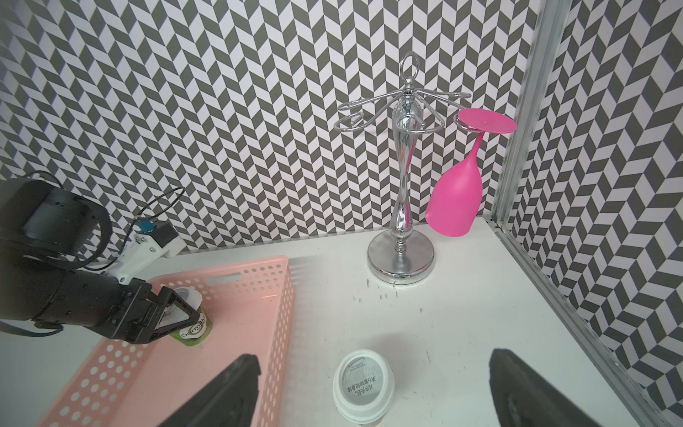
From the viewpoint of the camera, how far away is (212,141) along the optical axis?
1.594ft

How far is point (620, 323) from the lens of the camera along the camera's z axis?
0.374m

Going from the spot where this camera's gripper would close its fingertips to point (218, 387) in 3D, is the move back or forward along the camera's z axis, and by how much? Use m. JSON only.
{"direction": "back", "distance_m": 0.024}

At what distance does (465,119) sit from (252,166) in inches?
16.69

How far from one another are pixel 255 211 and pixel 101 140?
1.017ft

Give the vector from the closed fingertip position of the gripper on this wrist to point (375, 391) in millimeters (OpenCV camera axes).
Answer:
(16, 135, 189)

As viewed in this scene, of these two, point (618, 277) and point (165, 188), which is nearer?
point (618, 277)

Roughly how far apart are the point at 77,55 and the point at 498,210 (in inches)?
35.17

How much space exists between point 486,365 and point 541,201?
358 millimetres

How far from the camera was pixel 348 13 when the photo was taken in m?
0.389

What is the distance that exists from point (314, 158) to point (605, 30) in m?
0.501

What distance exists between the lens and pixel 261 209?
575 millimetres

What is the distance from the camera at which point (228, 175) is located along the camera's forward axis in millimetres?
526

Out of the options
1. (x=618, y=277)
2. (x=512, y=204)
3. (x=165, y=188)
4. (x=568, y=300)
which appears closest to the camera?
(x=618, y=277)

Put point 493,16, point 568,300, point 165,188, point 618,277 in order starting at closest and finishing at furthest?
point 618,277
point 493,16
point 568,300
point 165,188

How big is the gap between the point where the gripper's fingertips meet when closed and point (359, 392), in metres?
0.232

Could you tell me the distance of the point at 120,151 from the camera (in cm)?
48.5

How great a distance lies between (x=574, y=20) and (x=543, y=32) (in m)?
0.041

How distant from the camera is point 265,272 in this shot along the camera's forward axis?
1.451ft

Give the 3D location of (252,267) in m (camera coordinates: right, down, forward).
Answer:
(-0.189, 0.075, 0.431)

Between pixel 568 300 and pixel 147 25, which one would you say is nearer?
pixel 147 25

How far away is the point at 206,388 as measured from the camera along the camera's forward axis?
0.227 ft

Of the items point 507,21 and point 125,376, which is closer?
point 125,376

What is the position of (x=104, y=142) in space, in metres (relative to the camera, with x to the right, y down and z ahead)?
(-0.504, -0.149, 0.475)

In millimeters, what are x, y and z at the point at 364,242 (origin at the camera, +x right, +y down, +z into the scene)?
(18, 43, 581)

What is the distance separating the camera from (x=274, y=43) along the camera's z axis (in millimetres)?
404

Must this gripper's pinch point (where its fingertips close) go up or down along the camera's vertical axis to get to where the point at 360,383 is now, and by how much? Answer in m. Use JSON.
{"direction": "down", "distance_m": 0.131}
